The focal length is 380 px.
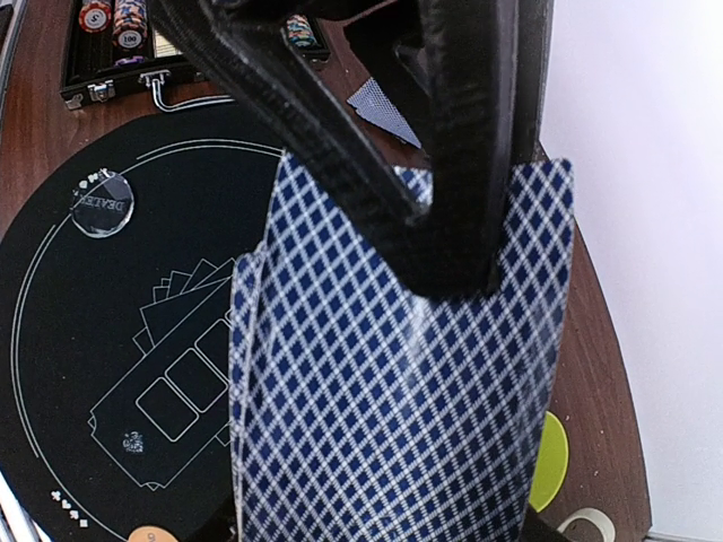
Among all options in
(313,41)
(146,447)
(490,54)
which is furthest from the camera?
(313,41)

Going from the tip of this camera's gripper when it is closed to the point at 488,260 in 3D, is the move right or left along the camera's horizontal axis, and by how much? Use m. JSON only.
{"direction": "right", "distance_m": 0.017}

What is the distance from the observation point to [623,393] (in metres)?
0.466

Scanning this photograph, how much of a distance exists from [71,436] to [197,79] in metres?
0.363

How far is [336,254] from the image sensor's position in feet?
0.208

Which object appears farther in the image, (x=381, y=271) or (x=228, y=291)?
(x=228, y=291)

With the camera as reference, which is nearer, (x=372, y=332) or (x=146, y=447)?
(x=372, y=332)

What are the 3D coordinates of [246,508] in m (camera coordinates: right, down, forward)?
(-0.023, 0.047, 0.062)

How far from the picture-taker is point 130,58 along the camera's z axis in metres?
0.311

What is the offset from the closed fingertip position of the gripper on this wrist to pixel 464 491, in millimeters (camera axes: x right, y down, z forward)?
(16, -15, -34)

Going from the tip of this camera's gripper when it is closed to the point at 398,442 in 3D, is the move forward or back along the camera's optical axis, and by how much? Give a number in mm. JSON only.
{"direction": "back", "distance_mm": 32}

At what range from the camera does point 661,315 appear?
42.5 centimetres

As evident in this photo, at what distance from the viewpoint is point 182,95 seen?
13.42 inches

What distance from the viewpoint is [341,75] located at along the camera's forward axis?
0.423 metres

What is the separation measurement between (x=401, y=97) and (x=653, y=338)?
0.543m

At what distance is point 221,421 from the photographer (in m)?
0.280

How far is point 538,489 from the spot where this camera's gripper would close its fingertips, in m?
0.345

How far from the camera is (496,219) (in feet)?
0.177

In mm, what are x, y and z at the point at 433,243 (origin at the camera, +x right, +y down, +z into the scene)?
(10, -4, 58)

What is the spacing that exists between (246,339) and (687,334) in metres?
0.572

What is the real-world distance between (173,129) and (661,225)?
0.593 metres

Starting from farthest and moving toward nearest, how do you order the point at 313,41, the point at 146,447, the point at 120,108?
the point at 313,41 → the point at 120,108 → the point at 146,447

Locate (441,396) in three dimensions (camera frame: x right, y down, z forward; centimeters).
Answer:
(1.2, 2.1, 6.0)

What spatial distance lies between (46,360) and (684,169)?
70.7 centimetres

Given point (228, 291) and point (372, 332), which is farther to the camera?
point (228, 291)

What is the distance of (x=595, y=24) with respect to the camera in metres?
0.399

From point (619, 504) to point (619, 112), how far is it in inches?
22.57
